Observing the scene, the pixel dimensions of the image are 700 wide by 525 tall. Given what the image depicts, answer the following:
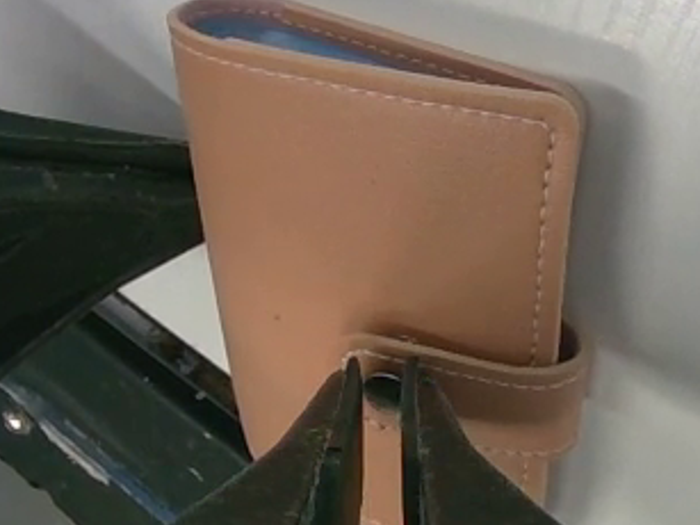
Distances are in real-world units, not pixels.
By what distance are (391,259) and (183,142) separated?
57 mm

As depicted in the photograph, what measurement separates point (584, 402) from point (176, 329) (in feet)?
0.394

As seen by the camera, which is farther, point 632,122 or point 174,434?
point 174,434

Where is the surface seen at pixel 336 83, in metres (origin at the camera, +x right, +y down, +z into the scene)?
(-0.002, -0.027, 0.134)

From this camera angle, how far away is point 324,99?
0.449ft

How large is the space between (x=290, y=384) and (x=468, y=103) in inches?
2.96

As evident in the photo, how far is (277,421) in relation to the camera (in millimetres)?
187

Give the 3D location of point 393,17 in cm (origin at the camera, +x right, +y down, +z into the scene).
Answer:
(0.7, -3.9, 14.4)

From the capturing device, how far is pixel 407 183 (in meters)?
0.137

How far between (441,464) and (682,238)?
0.056 m

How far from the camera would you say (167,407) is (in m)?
0.271

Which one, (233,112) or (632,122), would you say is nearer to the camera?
(632,122)

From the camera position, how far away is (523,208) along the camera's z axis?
0.424ft

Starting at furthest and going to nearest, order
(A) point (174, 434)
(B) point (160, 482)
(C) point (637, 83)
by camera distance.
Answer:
(B) point (160, 482) > (A) point (174, 434) > (C) point (637, 83)

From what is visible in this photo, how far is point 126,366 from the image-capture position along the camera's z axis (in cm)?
27.6

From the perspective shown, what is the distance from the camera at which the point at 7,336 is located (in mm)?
183

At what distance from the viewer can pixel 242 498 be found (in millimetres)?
93

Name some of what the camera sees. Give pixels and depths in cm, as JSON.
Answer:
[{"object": "holder", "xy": [368, 220], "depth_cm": 14.4}]
